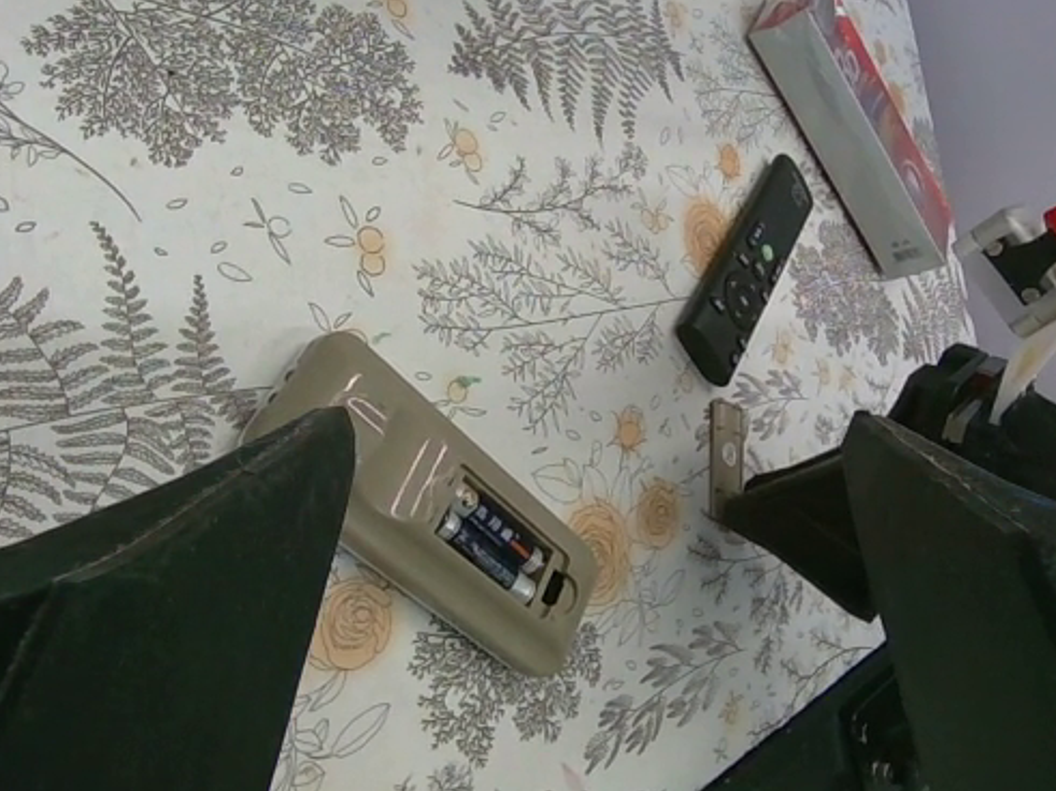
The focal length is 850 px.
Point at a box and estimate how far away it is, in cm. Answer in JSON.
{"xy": [811, 52], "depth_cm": 47.5}
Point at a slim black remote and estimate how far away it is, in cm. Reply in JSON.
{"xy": [725, 306], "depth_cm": 39.7}
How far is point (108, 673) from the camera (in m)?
0.079
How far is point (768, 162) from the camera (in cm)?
48.2
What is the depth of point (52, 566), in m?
0.081
